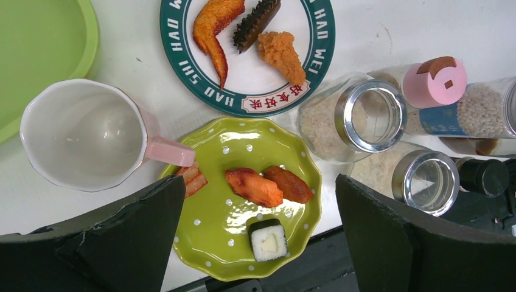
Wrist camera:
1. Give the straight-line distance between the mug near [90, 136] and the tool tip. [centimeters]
21.0 centimeters
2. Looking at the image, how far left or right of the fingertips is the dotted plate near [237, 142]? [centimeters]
2.8 centimeters to the left
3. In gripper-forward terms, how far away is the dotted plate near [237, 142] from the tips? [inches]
5.0 inches
